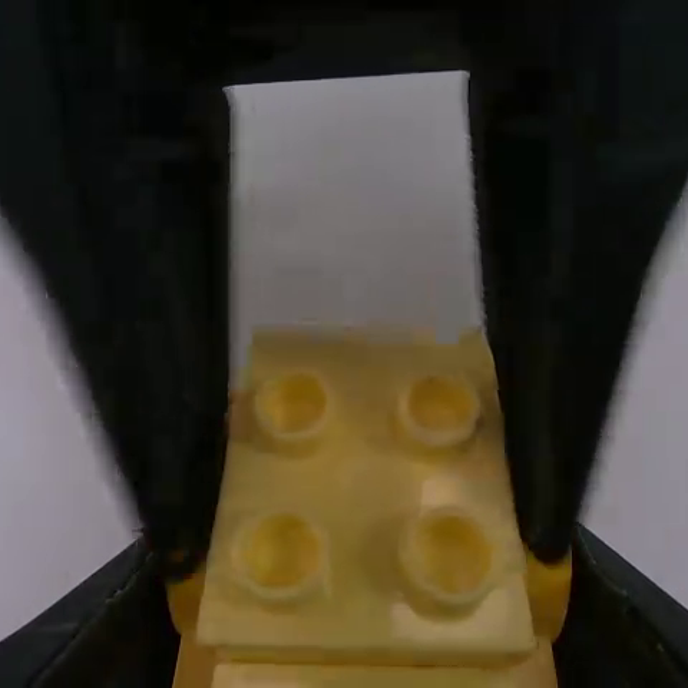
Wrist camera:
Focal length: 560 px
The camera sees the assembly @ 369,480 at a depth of 6.3 centimeters.
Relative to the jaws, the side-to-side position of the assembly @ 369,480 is 0.1 centimeters right.
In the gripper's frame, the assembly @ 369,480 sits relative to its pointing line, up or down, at 3.2 centimeters up.
